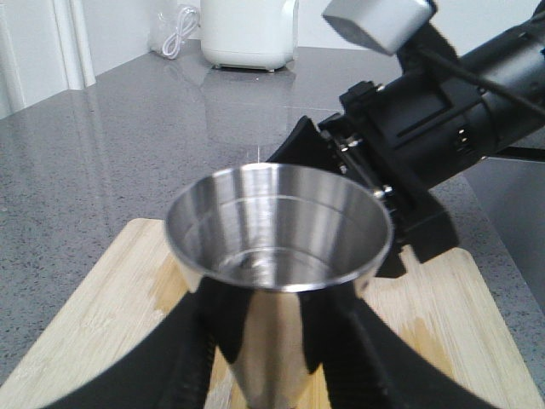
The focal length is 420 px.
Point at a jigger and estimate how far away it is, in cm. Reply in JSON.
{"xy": [264, 236], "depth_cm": 11.4}
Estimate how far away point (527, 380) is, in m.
0.23
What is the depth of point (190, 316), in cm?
8.9
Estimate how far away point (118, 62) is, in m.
0.91
